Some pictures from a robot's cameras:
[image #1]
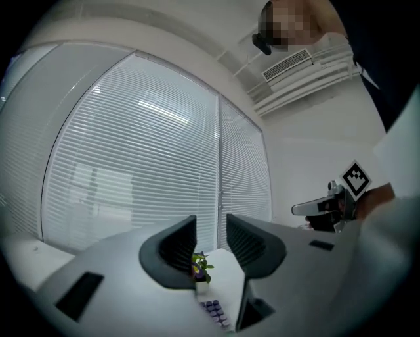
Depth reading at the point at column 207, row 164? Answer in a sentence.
The point at column 207, row 164 sits 70.4 centimeters from the camera.

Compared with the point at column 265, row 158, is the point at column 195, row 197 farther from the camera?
No

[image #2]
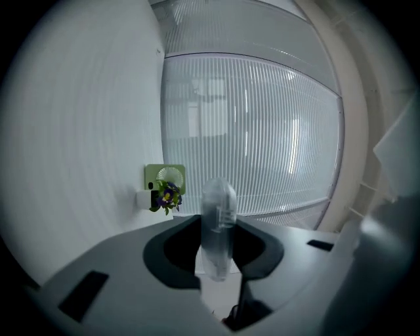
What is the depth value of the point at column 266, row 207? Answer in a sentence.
The camera sees the point at column 266, row 207 at a depth of 62.6 centimeters.

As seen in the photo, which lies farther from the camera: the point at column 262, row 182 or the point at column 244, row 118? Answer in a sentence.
Checking the point at column 262, row 182 against the point at column 244, row 118, the farther from the camera turns out to be the point at column 262, row 182.

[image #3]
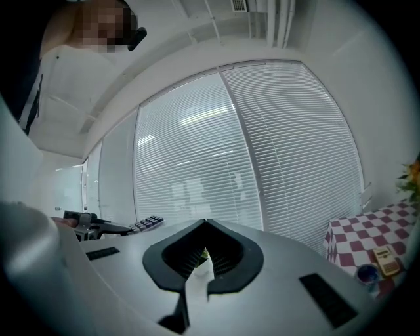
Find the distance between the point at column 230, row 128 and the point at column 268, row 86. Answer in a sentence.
The point at column 268, row 86 lies at a distance from the point at column 230, row 128 of about 53.9 centimeters.

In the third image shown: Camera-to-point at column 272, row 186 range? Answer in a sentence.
The scene depth at the point at column 272, row 186 is 53.6 centimeters.

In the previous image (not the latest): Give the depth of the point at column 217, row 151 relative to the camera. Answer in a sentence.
The depth of the point at column 217, row 151 is 52.3 centimeters.

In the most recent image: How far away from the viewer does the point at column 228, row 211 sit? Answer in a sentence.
In camera coordinates, the point at column 228, row 211 has a depth of 58.1 centimeters.

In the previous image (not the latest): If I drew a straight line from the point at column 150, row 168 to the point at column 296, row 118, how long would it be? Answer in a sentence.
The 3D distance between the point at column 150, row 168 and the point at column 296, row 118 comes to 82.8 centimeters.

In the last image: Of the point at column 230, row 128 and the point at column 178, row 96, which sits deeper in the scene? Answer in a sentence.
When the point at column 230, row 128 and the point at column 178, row 96 are compared by camera distance, the farther is the point at column 178, row 96.

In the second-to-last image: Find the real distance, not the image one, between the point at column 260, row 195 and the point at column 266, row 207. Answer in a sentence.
The distance separating the point at column 260, row 195 and the point at column 266, row 207 is roughly 12.5 centimeters.

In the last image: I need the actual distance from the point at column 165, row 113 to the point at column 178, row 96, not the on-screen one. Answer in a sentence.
The direct distance between the point at column 165, row 113 and the point at column 178, row 96 works out to 21.0 centimeters.

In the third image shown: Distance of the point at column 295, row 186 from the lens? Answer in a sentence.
The depth of the point at column 295, row 186 is 49.7 centimeters.

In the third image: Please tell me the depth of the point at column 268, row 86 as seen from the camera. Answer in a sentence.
The camera's distance to the point at column 268, row 86 comes out to 60.9 centimeters.

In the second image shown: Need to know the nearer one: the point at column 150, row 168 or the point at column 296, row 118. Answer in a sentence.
Comparing how far the point at column 150, row 168 and the point at column 296, row 118 are from the camera, the nearer is the point at column 150, row 168.

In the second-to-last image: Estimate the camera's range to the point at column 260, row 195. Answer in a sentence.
The range from the camera to the point at column 260, row 195 is 59.9 centimeters.

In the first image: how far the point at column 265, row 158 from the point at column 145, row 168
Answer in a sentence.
A string stretched from the point at column 265, row 158 to the point at column 145, row 168 would measure 155.2 centimeters.

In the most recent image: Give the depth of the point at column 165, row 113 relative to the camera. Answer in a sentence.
The camera is separated from the point at column 165, row 113 by 82.1 centimeters.

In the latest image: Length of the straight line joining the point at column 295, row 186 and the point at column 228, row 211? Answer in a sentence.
The actual distance between the point at column 295, row 186 and the point at column 228, row 211 is close to 45.6 centimeters.

